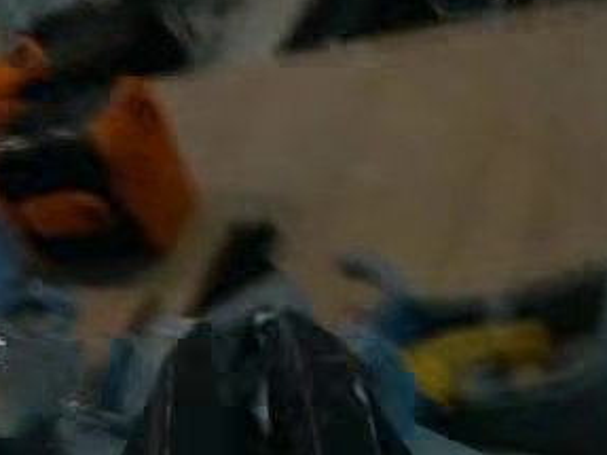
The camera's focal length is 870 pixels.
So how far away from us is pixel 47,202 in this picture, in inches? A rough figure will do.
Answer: 17 inches
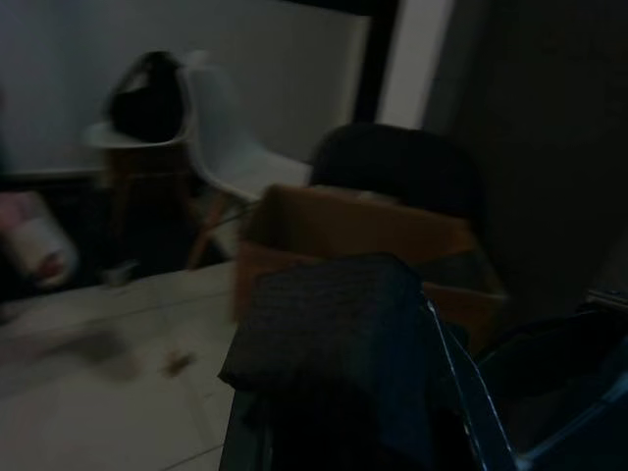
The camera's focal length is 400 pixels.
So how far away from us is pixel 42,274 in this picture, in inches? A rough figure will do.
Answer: 35 inches
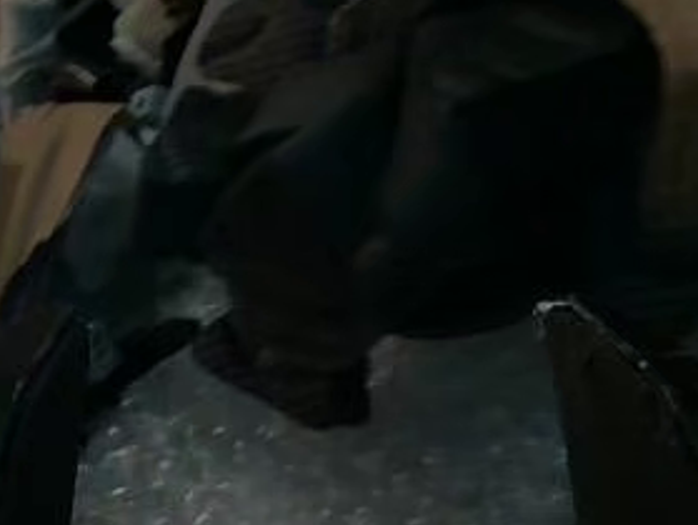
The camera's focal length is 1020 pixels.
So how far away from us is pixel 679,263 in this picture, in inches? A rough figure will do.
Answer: 7 inches
